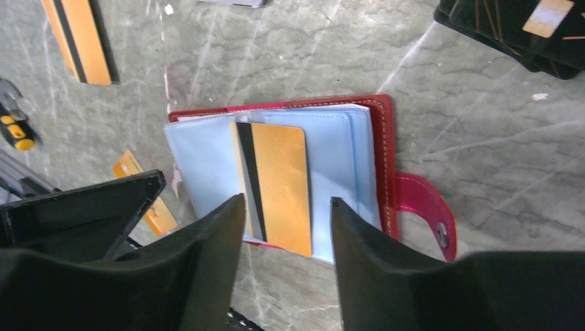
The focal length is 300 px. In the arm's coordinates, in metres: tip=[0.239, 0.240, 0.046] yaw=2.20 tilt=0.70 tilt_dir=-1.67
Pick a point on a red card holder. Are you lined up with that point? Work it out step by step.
Red card holder: at (407, 193)
Spot straight below the gripper: (311, 181)
Error right in the picture ≈ 0.050 m
Error up in the picture ≈ 0.002 m
Picture right, in the arm's axes = (cos(yaw), sin(yaw)) = (cos(2.20), sin(2.20)) = (-0.589, 0.808)
Picture up, in the arm's axes = (-sin(yaw), cos(yaw)) = (-0.808, -0.589)
Move = error right * picture right + error up * picture up = 0.050 * (-0.589, 0.808) + 0.002 * (-0.808, -0.589) = (-0.031, 0.039) m
New position = tip + move = (0.239, 0.240) + (-0.031, 0.039) = (0.208, 0.279) m
Distance to move = sqrt((-0.031)^2 + 0.039^2) = 0.050 m
Lined up (within 0.02 m)? 0.050 >= 0.02, so no
